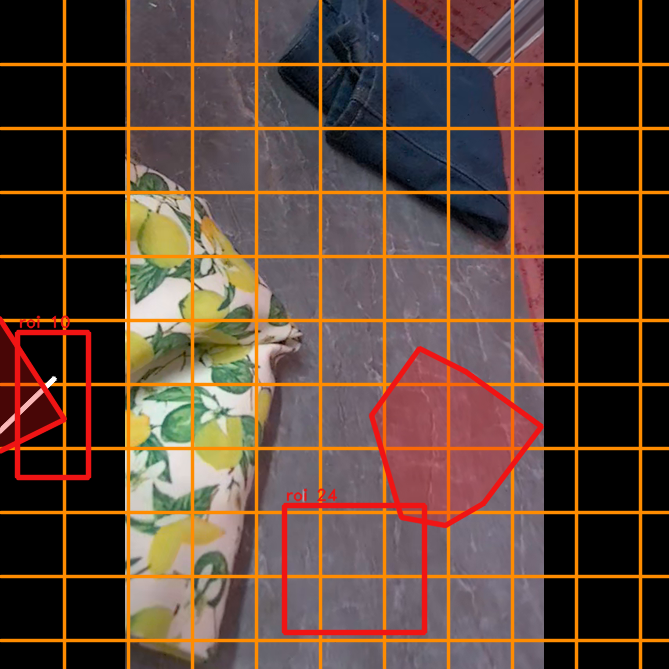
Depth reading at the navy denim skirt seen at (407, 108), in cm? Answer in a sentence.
The navy denim skirt seen at (407, 108) sits 44.8 cm from the camera.

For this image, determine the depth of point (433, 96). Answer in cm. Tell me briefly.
The depth of point (433, 96) is 49.7 cm.

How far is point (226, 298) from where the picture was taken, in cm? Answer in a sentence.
Relative to the camera, point (226, 298) sits at a depth of 24.1 cm.

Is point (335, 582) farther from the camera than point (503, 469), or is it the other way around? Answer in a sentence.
Between point (335, 582) and point (503, 469), the one lying at greater depth is point (503, 469).

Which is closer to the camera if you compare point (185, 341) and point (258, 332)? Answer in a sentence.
Of point (185, 341) and point (258, 332), the lower depth value goes to point (185, 341).

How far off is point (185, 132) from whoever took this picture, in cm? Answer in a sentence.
Relative to the camera, point (185, 132) sits at a depth of 34.8 cm.

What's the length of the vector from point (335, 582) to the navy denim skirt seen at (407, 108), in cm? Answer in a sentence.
The real-world distance between point (335, 582) and the navy denim skirt seen at (407, 108) is approximately 36.4 cm.

